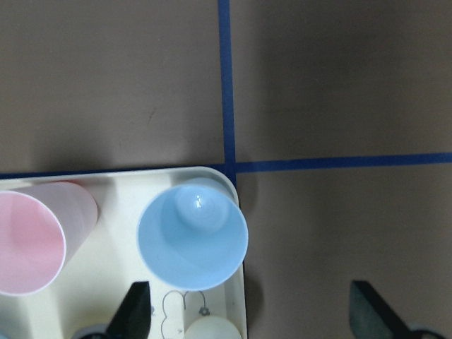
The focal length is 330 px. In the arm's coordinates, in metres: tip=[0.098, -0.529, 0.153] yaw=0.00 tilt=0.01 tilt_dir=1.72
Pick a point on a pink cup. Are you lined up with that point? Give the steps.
Pink cup: pixel (32, 240)
Spot straight below the gripper: (246, 240)
Offset right in the picture ≈ -0.179 m
Offset up in the picture ≈ -0.010 m
Picture right, in the arm's axes = (cos(yaw), sin(yaw)) = (cos(0.00), sin(0.00)) = (1.000, 0.000)
Picture up, in the arm's axes = (-sin(yaw), cos(yaw)) = (0.000, 1.000)
Move = offset right * picture right + offset up * picture up = -0.179 * (1.000, 0.000) + (-0.010) * (0.000, 1.000) = (-0.179, -0.010) m
Goal = tip + move = (0.098, -0.529) + (-0.179, -0.010) = (-0.081, -0.539) m
Distance to move = sqrt((-0.179)^2 + (-0.010)^2) = 0.179 m
Lined up (within 0.02 m)? 0.179 >= 0.02, so no
